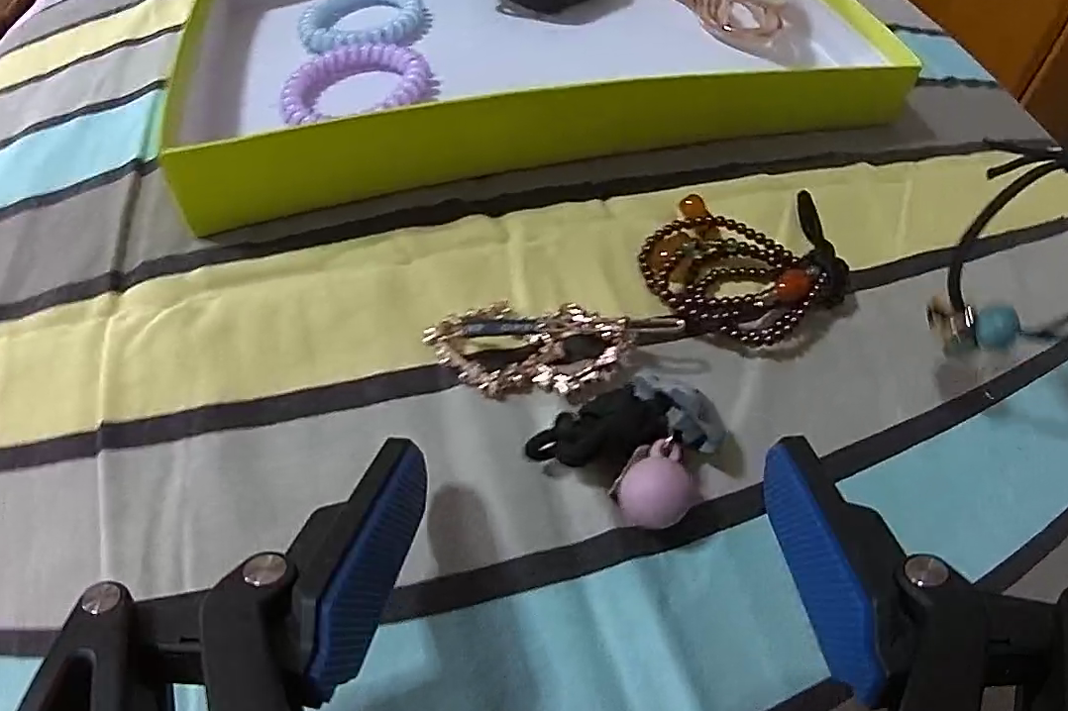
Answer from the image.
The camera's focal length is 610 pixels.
**Question:** After a 180-degree roll of the camera about its lens axis, is the turquoise bead at x=999, y=328 pictured to the left or right of the gold hair clip?
**Answer:** Left

**Question:** After mirroring the image horizontally, which of the two has the smaller x coordinate, the turquoise bead at x=999, y=328 or the gold hair clip?
**Answer:** The turquoise bead

**Question:** Calling sorted(objects, key=lambda o: o.y) on pixel coordinates with y pointing down, which is first, the pink ball or the turquoise bead at x=999, y=328?
**Answer:** The turquoise bead

